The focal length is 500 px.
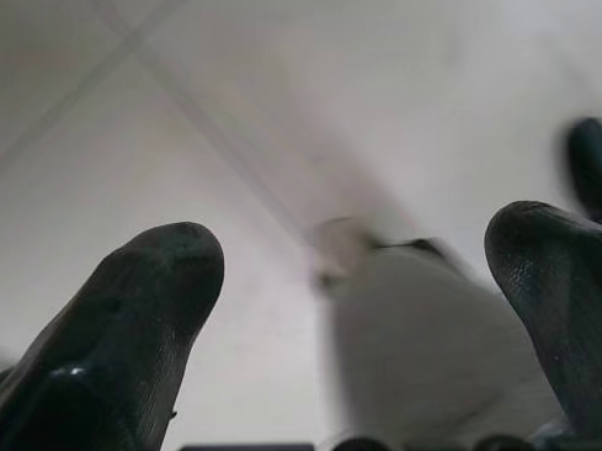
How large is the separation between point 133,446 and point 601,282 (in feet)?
0.223

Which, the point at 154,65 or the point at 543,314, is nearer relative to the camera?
the point at 543,314

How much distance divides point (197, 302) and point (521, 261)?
0.194ft

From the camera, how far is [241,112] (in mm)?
634

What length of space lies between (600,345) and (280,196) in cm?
57.0

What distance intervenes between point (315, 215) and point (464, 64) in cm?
25.8

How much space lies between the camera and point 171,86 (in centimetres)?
64.5

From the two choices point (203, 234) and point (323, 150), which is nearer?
point (203, 234)

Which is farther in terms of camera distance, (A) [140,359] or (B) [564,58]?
(B) [564,58]

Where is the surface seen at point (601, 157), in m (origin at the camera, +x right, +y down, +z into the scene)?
(0.360, -0.082, 0.581)

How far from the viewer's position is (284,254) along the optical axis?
628 millimetres

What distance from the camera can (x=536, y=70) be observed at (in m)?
0.590

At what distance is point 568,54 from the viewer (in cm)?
58.6

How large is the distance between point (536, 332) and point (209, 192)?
58.2 cm

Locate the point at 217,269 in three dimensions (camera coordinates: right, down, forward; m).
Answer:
(-0.016, 0.008, 0.096)

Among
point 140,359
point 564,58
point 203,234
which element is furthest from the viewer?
point 564,58

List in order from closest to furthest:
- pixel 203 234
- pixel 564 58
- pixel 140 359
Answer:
pixel 140 359
pixel 203 234
pixel 564 58

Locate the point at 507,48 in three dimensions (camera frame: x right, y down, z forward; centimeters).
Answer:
(25.1, -21.4, 59.3)

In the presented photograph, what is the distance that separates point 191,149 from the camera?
2.115 ft

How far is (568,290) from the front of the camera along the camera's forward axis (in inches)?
2.94

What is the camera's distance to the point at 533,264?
86 millimetres

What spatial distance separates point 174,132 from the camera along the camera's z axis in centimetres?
64.7
